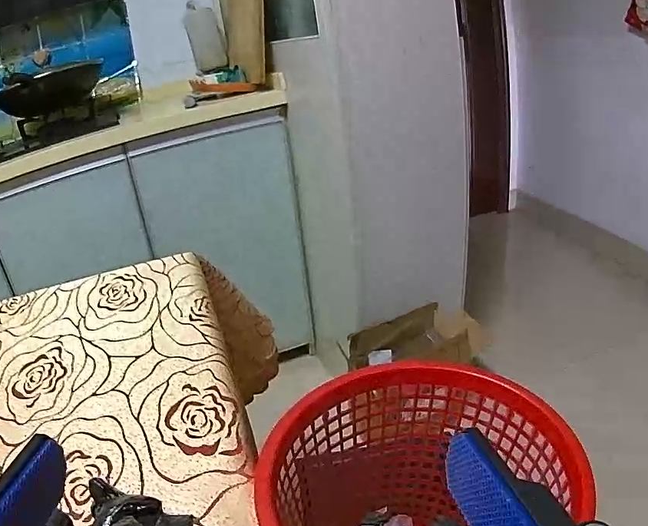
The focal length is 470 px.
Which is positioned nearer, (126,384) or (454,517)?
(126,384)

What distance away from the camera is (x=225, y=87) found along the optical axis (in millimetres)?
1076

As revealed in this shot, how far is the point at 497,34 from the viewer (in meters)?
1.940

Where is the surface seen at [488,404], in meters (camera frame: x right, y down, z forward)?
(0.123, 0.100, 0.321)

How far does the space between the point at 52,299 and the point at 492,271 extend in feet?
5.389

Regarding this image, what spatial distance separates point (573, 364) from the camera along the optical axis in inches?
49.88

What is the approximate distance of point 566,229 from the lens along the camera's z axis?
2036 mm

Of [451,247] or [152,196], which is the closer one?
[152,196]

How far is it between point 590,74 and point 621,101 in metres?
0.182

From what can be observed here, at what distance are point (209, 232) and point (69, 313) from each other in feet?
2.270

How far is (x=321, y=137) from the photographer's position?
968 millimetres

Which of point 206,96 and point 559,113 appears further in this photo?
point 559,113

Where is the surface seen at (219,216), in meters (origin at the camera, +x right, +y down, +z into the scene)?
(-0.250, -0.113, 1.116)

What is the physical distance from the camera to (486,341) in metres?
1.060

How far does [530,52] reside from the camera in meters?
1.915

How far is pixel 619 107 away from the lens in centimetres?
158.7

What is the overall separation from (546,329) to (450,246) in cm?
59.4

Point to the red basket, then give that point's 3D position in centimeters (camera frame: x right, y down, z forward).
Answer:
(421, 409), at (7.7, 11.0, 34.4)
